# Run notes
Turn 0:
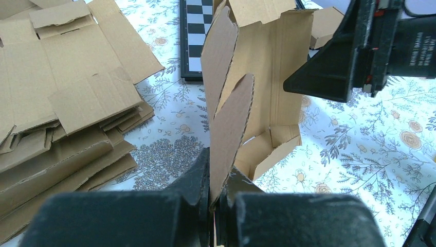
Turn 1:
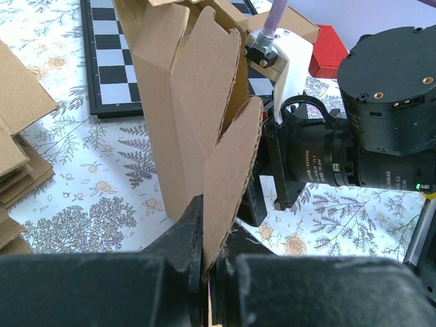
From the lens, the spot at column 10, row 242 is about 24.6 cm away.
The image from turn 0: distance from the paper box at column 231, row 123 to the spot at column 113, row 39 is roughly 34.1 cm
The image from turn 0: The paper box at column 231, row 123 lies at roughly 9.6 cm from the camera.
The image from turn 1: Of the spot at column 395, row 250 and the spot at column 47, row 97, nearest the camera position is the spot at column 47, row 97.
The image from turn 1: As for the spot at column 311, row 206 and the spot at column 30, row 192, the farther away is the spot at column 311, row 206.
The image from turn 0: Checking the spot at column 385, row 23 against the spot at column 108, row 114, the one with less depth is the spot at column 385, row 23.
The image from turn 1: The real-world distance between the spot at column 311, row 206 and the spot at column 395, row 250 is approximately 11.6 cm.
